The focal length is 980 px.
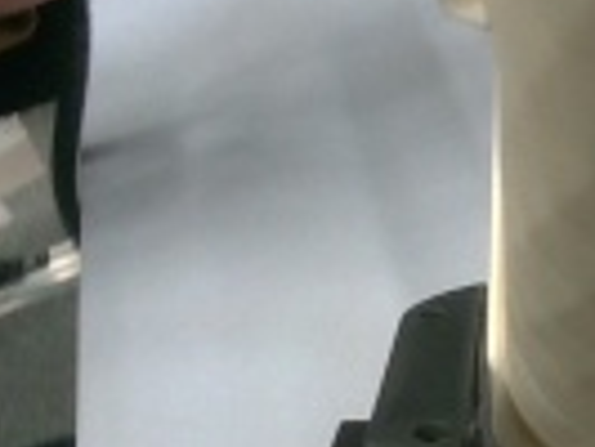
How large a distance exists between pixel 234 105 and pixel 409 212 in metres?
0.122

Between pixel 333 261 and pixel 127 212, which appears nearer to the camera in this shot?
pixel 333 261

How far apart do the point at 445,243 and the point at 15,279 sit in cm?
118.9

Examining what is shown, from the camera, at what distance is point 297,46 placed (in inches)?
17.51

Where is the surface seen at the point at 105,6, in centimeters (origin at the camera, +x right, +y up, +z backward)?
(-9.5, 11.1, -55.1)

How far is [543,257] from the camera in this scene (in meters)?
0.059

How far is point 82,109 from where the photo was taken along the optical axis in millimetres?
480

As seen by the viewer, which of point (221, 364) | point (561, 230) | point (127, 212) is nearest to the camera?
point (561, 230)

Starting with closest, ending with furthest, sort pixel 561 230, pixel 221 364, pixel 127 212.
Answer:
1. pixel 561 230
2. pixel 221 364
3. pixel 127 212

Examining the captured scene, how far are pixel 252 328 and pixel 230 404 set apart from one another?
0.030 m

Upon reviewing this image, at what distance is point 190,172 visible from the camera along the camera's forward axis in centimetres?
40.6

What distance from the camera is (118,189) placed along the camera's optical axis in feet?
1.369

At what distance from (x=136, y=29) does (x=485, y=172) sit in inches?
9.63

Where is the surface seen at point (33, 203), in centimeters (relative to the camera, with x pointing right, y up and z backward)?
(-37.2, 2.4, -154.5)

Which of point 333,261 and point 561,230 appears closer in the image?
point 561,230

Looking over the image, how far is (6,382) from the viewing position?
1306 millimetres

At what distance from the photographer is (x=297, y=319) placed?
12.56 inches

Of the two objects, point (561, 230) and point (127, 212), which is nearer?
point (561, 230)

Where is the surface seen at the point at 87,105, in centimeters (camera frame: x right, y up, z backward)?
(-9.2, 5.3, -48.1)

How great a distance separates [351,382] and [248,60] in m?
0.204

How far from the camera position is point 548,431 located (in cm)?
8.0

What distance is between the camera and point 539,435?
0.084 metres
